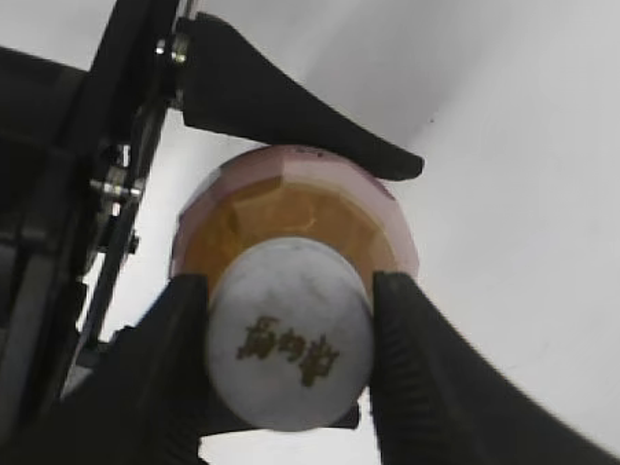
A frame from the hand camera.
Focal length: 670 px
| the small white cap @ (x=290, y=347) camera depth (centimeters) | 10.8 |
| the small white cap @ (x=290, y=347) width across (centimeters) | 2.7 |
